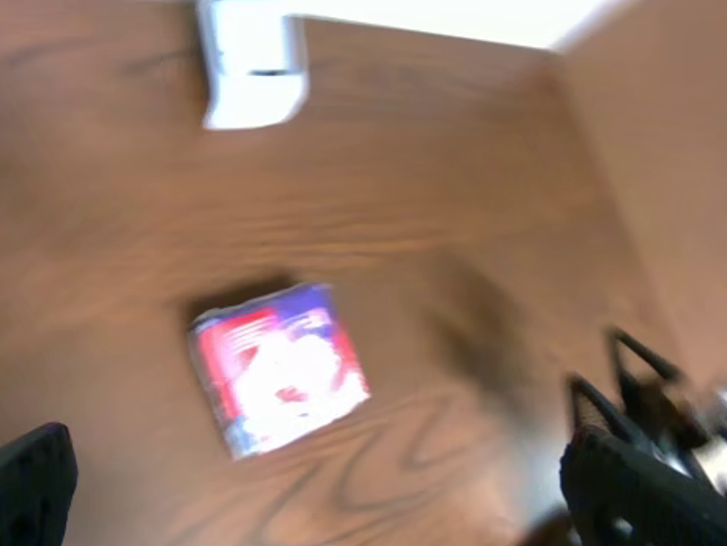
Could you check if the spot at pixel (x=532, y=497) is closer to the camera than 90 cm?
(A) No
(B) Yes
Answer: B
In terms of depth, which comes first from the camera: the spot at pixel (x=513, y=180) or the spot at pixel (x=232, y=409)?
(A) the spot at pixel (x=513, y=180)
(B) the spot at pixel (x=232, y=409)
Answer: B
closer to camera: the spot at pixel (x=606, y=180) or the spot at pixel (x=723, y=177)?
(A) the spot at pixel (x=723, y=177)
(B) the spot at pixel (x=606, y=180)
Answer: A
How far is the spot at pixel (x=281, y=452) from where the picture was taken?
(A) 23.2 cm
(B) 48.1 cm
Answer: B
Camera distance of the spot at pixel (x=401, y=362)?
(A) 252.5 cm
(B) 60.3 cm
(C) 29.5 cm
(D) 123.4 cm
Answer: B
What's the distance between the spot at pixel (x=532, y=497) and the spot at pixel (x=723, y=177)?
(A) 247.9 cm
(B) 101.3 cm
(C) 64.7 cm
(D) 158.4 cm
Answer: C
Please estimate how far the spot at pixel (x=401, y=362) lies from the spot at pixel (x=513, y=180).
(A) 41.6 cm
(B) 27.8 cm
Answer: A
